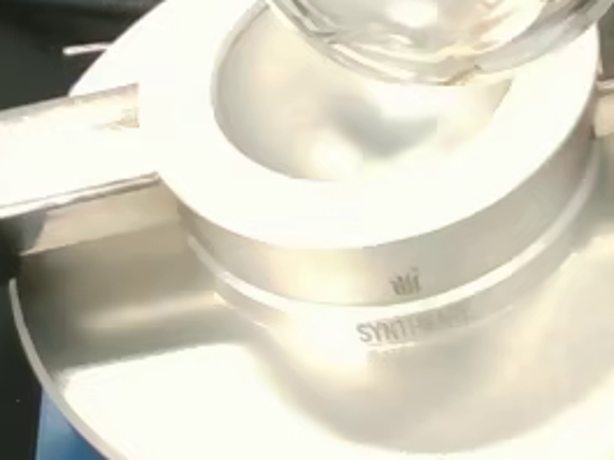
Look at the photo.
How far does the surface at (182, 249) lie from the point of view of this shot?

Roughly 0.252 meters

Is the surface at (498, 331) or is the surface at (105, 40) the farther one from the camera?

The surface at (105, 40)

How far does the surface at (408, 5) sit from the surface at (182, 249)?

Roughly 0.087 meters

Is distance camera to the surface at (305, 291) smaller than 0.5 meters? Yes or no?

Yes

